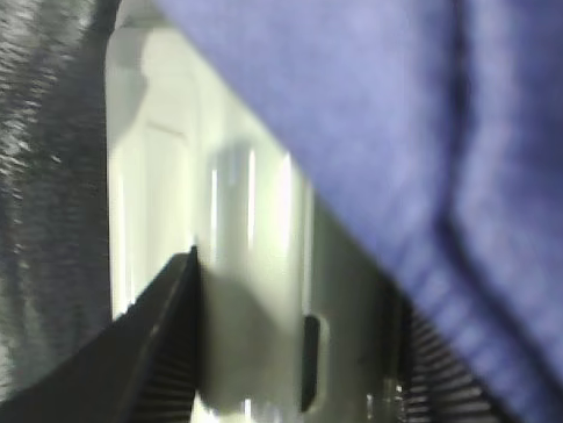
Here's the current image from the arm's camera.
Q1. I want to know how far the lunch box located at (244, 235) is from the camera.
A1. 9 centimetres.

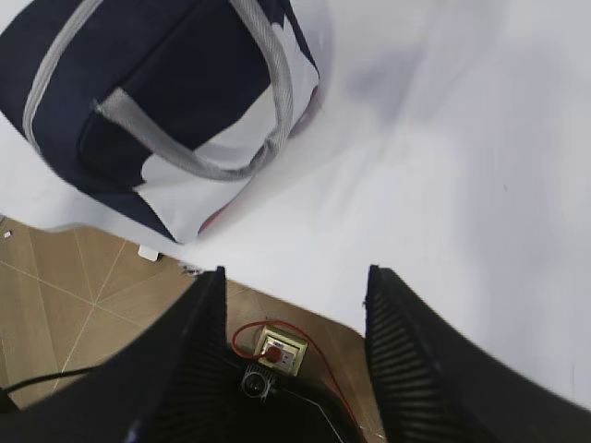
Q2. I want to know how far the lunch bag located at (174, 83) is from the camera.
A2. 30 centimetres.

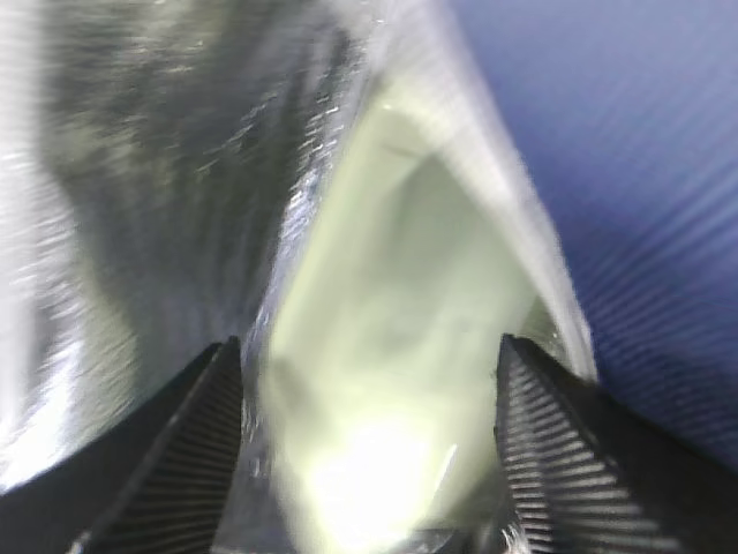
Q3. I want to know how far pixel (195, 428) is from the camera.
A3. 9 centimetres.

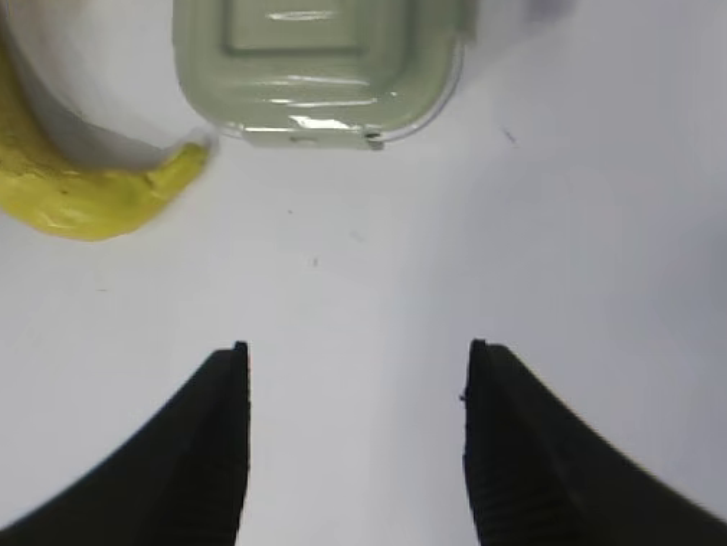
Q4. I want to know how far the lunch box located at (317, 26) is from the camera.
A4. 22 centimetres.

